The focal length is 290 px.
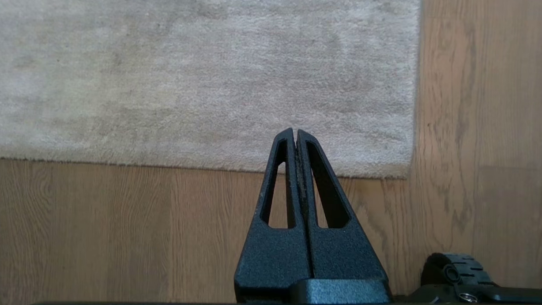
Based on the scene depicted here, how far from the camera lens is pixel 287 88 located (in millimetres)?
585

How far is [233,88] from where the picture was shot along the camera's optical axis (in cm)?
58.7

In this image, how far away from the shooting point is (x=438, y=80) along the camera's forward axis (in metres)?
0.59

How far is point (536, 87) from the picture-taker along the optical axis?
58.1 cm

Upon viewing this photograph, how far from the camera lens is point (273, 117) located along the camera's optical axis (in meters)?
0.59

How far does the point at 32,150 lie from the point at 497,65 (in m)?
0.99

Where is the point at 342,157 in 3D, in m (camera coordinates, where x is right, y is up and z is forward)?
(0.145, -0.010, 0.580)

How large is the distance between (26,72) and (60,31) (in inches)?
4.46

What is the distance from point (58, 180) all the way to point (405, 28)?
80.3 cm

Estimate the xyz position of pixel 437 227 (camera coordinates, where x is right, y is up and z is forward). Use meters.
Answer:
(0.348, -0.156, 0.589)

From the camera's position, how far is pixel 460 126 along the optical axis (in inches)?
23.07

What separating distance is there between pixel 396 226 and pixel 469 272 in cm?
14.7

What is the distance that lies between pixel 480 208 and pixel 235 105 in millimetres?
555

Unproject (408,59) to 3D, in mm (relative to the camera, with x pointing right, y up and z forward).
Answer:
(282, 191, 581)

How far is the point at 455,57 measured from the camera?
585 mm

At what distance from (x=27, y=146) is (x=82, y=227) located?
20.8 cm

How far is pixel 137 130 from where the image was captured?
59.1cm

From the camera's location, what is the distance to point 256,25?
58.5 centimetres
